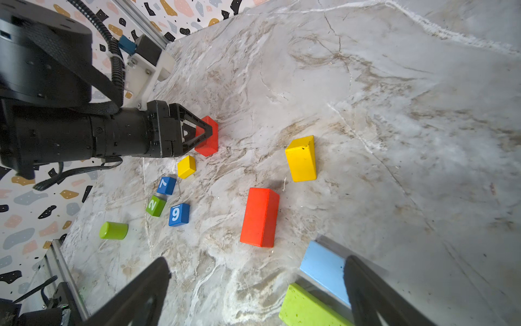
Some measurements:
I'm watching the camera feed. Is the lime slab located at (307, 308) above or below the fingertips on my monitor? Below.
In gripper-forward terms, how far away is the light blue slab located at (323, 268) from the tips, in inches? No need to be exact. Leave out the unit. 2
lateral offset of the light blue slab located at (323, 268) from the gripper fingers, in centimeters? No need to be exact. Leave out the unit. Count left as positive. -6
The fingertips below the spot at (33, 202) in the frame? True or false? True.
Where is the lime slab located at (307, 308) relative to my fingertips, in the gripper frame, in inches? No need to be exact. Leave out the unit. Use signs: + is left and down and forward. -2, 4, 1
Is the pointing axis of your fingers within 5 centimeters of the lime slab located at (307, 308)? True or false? False.
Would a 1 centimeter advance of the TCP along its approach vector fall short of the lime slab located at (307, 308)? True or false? True.
